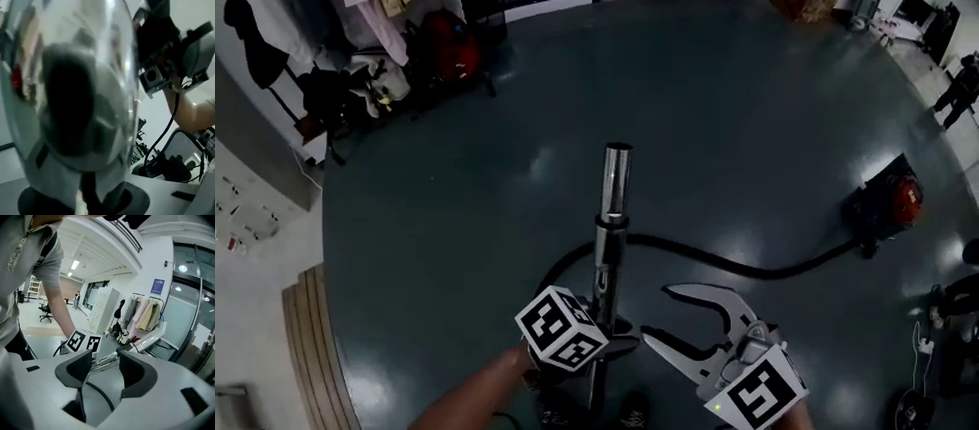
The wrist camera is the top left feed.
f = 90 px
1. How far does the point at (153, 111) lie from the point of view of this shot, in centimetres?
around 499.4 cm
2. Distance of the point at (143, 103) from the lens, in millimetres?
around 5786 mm
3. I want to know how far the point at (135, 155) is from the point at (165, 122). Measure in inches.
around 103.1 in
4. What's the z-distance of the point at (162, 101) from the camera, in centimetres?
around 499.9 cm
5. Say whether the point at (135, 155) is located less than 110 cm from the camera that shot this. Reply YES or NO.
NO
